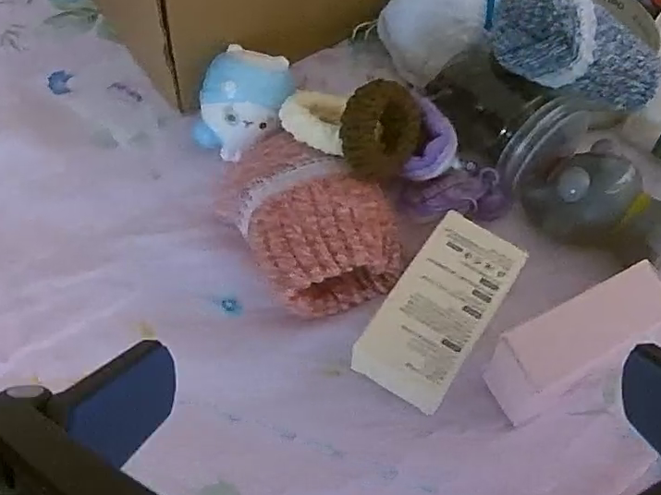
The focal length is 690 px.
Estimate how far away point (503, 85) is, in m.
0.326
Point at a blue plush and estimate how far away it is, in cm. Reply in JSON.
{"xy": [242, 110], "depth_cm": 31.3}
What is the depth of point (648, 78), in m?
0.309
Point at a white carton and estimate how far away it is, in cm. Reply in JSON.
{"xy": [441, 313], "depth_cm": 27.3}
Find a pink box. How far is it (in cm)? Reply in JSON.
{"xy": [580, 341], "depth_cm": 25.7}
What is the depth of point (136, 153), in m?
0.333
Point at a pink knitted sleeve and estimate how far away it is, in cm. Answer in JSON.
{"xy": [316, 225], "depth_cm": 28.0}
